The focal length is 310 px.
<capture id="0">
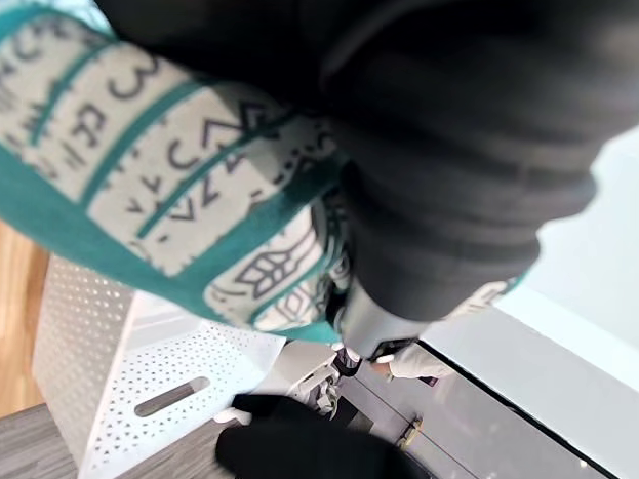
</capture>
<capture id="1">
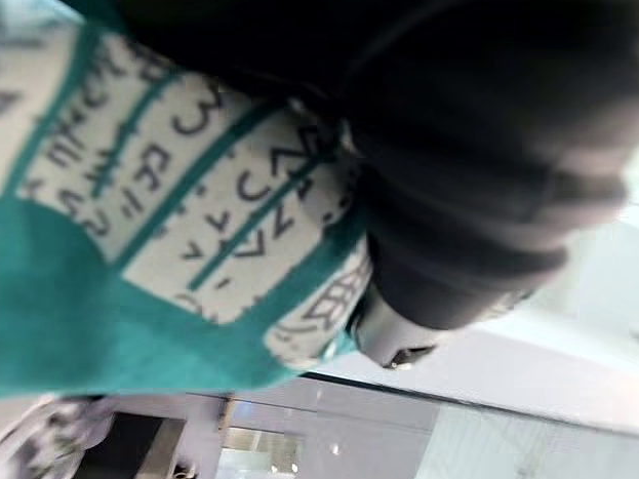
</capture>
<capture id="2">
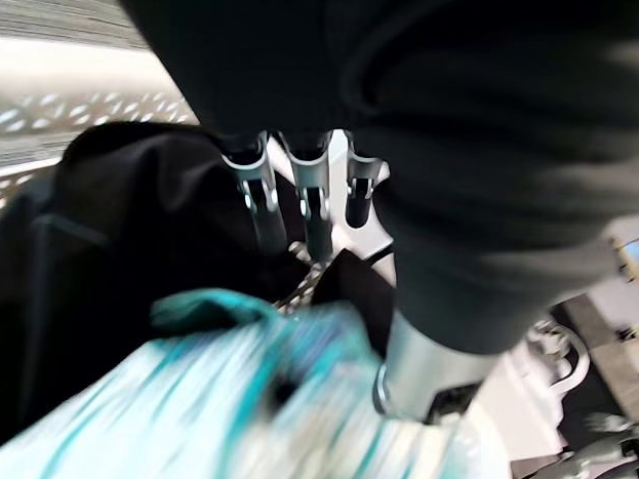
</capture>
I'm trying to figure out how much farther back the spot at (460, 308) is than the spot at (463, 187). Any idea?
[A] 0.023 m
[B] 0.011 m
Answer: A
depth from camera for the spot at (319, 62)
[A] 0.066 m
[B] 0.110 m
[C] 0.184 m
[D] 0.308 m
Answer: A
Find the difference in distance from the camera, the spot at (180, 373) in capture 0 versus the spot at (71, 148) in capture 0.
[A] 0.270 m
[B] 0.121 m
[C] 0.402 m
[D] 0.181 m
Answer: C
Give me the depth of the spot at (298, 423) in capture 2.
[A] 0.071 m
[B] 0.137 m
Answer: B
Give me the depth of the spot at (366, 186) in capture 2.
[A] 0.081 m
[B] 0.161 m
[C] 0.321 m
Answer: B
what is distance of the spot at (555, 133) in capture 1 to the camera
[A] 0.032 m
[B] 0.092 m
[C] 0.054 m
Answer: C
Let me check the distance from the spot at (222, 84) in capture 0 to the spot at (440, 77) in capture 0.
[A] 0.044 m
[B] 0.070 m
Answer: A
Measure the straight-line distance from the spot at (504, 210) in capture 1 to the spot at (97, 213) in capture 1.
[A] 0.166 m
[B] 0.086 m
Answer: B
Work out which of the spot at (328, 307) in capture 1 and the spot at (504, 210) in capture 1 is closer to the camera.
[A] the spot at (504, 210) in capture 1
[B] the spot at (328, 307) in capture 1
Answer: A
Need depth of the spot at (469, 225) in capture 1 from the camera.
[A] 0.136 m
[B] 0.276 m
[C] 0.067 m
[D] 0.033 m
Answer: C
